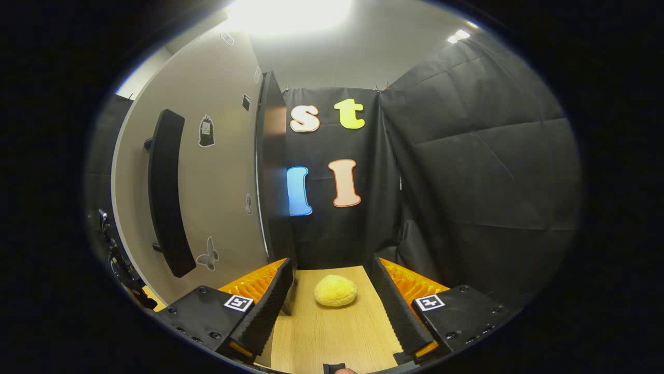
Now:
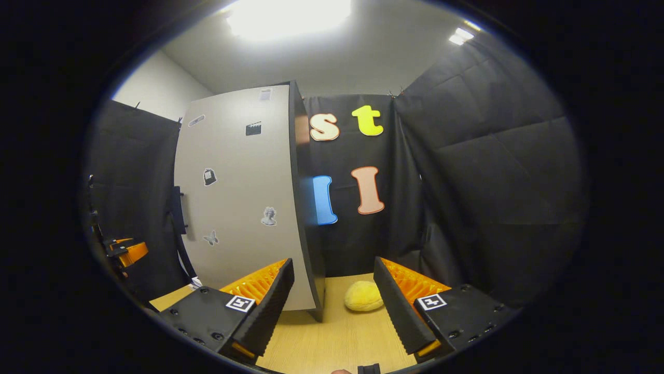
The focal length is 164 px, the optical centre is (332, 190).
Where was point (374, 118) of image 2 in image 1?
[357, 112]
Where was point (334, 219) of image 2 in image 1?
[308, 211]
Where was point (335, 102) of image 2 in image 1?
[318, 94]
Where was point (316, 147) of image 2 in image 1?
[293, 138]
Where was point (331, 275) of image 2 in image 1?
[302, 268]
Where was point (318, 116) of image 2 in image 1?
[299, 107]
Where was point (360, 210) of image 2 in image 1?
[335, 202]
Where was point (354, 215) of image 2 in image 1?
[329, 207]
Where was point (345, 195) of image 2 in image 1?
[321, 187]
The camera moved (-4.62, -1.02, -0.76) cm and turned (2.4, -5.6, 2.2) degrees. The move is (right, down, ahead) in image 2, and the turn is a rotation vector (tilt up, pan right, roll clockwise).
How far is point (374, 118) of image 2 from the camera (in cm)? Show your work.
Same point in image 1: (357, 112)
Lens distortion: too large to triangulate
Estimated depth ≈ 93.2 cm
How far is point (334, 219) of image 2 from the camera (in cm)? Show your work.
Same point in image 1: (308, 211)
Lens distortion: small
Without the rotation = (308, 211) rotated by (-2.4, 5.6, -2.2) degrees = (325, 218)
Parallax in x = 325 - 334 = -9 px, too small to triangulate
Estimated depth ≈ 84.8 cm
